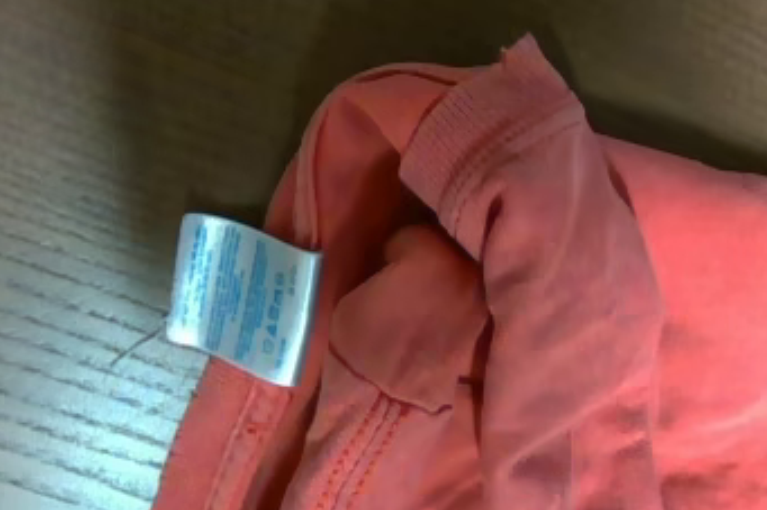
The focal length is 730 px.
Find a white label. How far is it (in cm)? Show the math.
Location: (244, 299)
Opposite edges: (226, 361), (256, 229)
Size in the image = √((256 − 226)² + (361 − 229)²) = 135 px
Actual size ≈ 3.1 cm
Distance = focal length × actual size ÷ size in the image = 730 × 3.1 ÷ 135 = 16.8 cm
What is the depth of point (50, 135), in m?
0.160
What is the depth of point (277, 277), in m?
0.162
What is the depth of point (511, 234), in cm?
14.6
